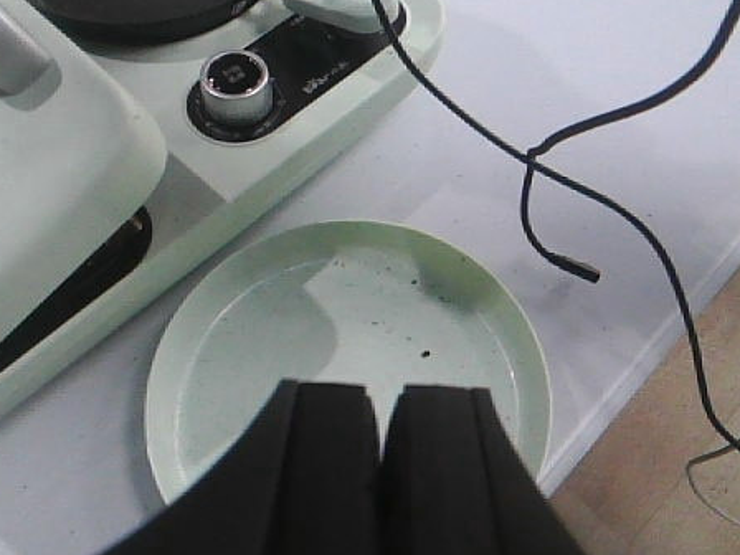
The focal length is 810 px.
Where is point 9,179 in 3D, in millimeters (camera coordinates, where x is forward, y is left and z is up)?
(300, 131, 36)

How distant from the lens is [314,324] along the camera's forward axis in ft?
1.341

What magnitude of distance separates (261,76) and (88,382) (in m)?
0.167

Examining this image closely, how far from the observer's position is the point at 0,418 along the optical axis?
0.384 m

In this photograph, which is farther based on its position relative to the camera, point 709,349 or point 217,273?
point 709,349

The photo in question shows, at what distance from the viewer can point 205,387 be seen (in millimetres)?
390

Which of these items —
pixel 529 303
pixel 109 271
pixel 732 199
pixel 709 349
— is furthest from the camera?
pixel 709 349

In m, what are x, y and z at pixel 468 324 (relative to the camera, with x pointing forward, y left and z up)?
(0.411, -0.050, -0.024)

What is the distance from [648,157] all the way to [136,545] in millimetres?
447

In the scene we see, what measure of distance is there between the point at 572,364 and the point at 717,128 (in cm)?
18.6

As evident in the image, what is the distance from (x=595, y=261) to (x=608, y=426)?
9.1cm

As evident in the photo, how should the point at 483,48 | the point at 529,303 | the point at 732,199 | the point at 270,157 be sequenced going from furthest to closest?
the point at 483,48, the point at 732,199, the point at 529,303, the point at 270,157

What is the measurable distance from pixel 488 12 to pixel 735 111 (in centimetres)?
16.4

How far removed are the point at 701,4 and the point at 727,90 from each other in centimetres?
7.1

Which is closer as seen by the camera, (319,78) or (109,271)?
(109,271)

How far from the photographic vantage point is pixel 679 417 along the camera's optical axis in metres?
1.277

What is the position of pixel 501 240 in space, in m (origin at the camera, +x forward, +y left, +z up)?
(0.441, -0.072, 0.020)

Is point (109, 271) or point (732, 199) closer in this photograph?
point (109, 271)

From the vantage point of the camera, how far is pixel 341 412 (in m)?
0.103

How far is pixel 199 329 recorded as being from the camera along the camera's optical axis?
0.397 meters

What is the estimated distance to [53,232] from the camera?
30.2cm

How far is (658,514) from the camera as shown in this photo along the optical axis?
1204mm

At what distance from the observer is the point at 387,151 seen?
467 millimetres
